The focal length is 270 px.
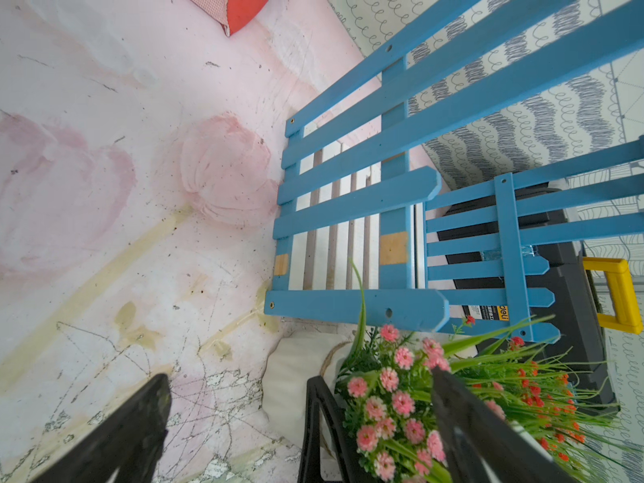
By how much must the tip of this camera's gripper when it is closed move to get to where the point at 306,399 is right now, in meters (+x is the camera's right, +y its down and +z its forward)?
(-0.005, 0.062, 0.108)

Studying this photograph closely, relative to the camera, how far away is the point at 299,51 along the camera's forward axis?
1.148 feet

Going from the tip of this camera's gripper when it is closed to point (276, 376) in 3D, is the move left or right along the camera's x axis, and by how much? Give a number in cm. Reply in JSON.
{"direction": "left", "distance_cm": 3.4}

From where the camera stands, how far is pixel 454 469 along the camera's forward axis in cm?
8.9

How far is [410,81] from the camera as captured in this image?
0.642 feet

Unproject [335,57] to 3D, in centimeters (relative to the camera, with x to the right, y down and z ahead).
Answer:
(1.9, -25.8, 40.3)

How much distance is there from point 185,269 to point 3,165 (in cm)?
12.4

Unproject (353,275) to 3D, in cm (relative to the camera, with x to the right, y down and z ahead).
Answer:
(3.7, 3.8, 33.5)

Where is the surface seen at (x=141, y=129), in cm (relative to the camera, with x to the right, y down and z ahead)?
(-14.7, -8.5, 20.7)

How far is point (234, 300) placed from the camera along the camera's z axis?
0.24m

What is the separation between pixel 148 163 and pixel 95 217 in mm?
55

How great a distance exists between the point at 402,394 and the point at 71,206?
0.773 feet

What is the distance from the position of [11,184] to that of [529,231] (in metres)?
0.51

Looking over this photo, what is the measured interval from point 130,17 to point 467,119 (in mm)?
272

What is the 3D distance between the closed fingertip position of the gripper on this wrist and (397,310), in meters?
0.09

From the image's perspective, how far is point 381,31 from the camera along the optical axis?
1.504ft

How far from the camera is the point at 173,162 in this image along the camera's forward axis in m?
0.22

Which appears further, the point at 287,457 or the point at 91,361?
the point at 287,457

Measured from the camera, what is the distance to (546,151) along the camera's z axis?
0.54 metres

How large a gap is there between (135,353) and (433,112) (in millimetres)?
252

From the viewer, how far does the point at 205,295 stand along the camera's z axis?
22.6 cm

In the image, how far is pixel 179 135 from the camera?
22.7 centimetres

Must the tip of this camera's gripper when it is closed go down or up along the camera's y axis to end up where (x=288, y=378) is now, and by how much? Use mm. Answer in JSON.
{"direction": "down", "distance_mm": 61}

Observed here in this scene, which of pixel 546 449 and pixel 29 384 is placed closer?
pixel 29 384

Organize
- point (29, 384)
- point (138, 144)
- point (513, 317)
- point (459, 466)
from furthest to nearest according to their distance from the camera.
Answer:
point (513, 317), point (138, 144), point (29, 384), point (459, 466)

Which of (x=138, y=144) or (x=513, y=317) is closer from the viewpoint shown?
(x=138, y=144)

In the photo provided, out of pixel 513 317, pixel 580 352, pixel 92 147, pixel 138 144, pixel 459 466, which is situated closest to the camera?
pixel 459 466
